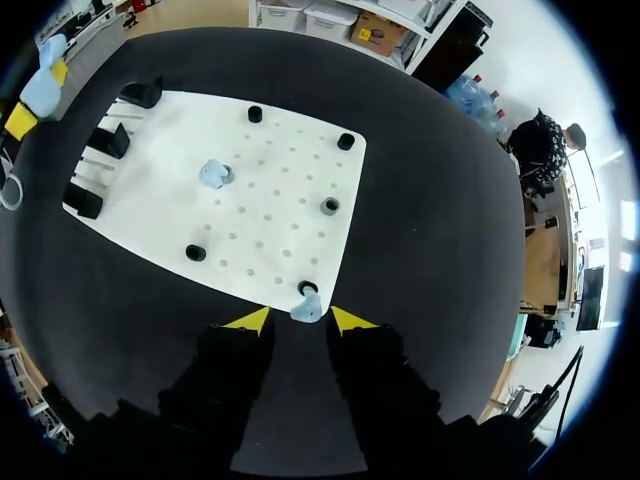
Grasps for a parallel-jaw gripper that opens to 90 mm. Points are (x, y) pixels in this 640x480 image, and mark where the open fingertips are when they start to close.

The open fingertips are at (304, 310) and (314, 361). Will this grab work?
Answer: No

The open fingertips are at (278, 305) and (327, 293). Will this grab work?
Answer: Yes

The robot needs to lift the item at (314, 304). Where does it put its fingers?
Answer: [[274, 292], [330, 302]]

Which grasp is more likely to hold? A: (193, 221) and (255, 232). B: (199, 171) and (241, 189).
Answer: B

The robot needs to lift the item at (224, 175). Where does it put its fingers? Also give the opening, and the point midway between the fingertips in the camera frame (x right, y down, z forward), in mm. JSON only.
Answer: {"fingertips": [[191, 175], [247, 189]], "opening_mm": 46, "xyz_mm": [-64, -37, 138]}

